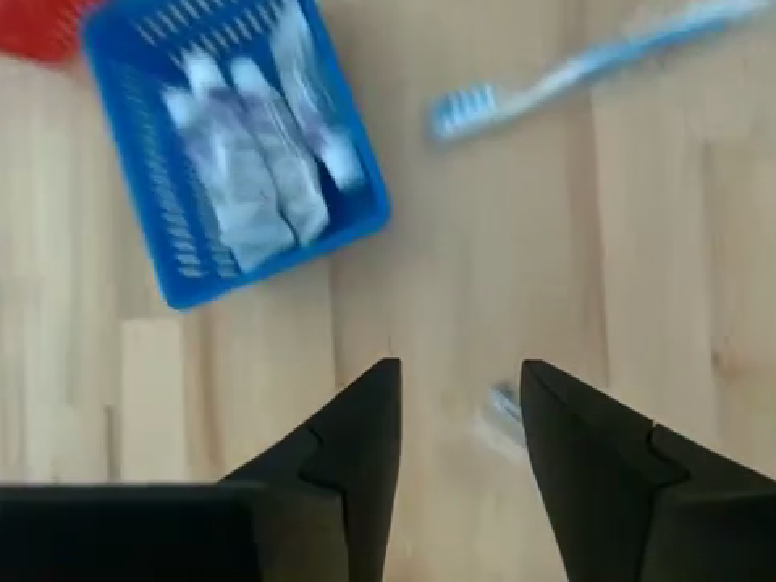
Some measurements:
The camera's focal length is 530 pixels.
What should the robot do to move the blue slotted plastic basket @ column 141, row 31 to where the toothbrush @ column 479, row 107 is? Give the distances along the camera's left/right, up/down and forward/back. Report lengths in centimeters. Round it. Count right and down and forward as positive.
17, 4, -1
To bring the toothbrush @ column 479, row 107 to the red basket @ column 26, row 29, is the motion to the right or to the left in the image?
left
